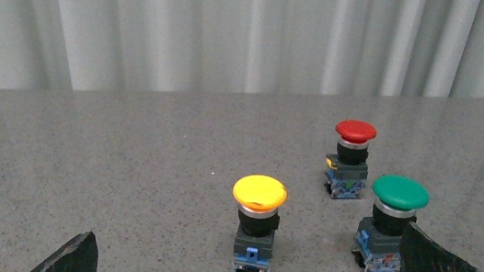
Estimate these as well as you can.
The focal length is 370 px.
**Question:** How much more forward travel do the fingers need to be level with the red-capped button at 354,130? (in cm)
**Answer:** Around 24 centimetres

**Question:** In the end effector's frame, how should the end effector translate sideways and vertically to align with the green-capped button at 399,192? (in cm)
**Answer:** Right by 13 centimetres, down by 8 centimetres

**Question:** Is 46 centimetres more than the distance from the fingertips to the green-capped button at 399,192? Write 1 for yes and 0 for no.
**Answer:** 1

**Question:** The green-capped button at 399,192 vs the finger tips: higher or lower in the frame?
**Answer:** Higher

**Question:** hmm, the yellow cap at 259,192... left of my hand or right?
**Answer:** Right

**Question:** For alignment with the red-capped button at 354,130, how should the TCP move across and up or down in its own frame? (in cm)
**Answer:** Right by 13 centimetres, down by 8 centimetres

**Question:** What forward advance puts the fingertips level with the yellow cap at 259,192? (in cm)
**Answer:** Around 14 centimetres

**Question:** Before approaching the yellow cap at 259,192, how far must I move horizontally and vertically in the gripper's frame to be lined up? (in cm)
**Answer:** Right by 3 centimetres, down by 8 centimetres

